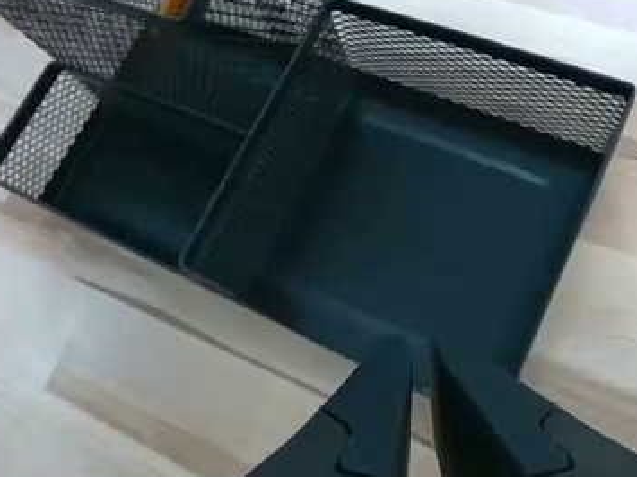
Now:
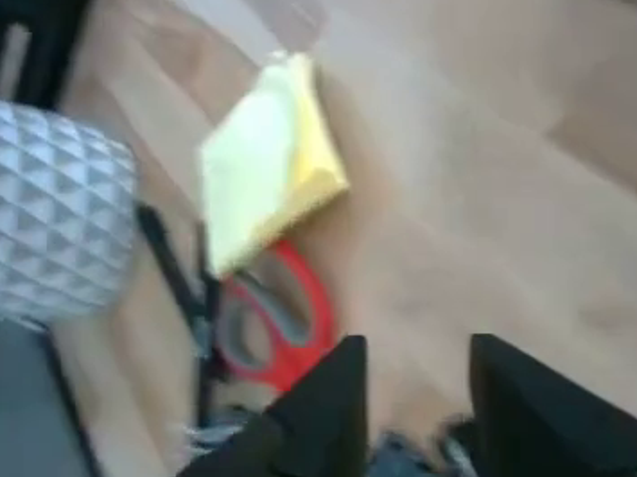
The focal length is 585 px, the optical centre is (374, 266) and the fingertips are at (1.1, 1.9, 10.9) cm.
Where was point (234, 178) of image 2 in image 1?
out of view
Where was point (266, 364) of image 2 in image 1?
out of view
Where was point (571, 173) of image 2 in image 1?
[64, 415]
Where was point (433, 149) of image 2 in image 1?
out of view
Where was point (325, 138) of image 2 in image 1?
out of view
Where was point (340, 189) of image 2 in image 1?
out of view
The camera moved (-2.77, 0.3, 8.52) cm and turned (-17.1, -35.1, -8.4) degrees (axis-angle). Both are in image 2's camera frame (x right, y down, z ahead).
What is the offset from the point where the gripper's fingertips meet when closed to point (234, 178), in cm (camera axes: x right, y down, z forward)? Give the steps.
In image 1: out of view, so can't triangulate
Depth ≈ 26.0 cm
Right of the camera = (x - centre x) · depth / focal length = (234 - 374) · 26.0 / 585 = -6.2 cm
Down from the camera = (y - centre y) · depth / focal length = (178 - 266) · 26.0 / 585 = -3.9 cm
From the fingertips = (right, down, depth) - fingertips = (-6.2, -3.9, 26.0) - (1.1, 1.9, 10.9) = (-7.3, -5.8, 15.1) cm
Would closing now pinch that exact spot? no
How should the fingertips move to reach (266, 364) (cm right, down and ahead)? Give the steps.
In image 1: out of view, so can't triangulate
Depth ≈ 25.3 cm
Right of the camera = (x - centre x) · depth / focal length = (266 - 374) · 25.3 / 585 = -4.7 cm
Down from the camera = (y - centre y) · depth / focal length = (364 - 266) · 25.3 / 585 = 4.2 cm
From the fingertips = (right, down, depth) - fingertips = (-4.7, 4.2, 25.3) - (1.1, 1.9, 10.9) = (-5.8, 2.3, 14.4) cm
Would closing now pinch that exact spot? no
